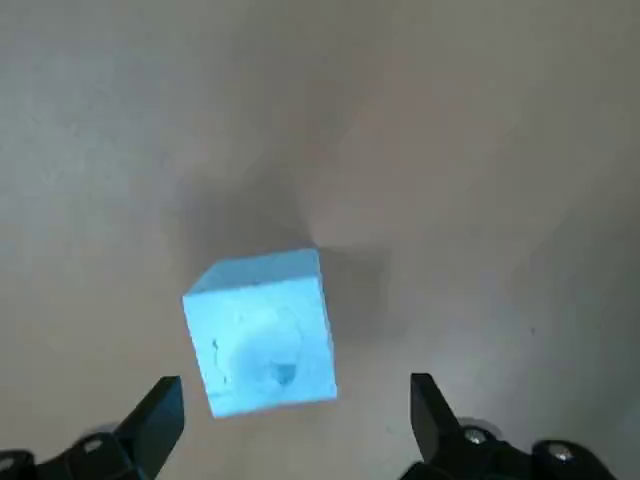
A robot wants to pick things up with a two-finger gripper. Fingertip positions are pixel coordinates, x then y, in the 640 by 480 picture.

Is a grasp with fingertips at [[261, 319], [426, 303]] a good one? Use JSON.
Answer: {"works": false, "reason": "finger_hits_object"}

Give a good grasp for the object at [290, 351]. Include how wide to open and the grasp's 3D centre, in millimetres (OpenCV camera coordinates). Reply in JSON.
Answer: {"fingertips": [[186, 333], [352, 319]], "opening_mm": 85, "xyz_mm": [-26, 43, 197]}

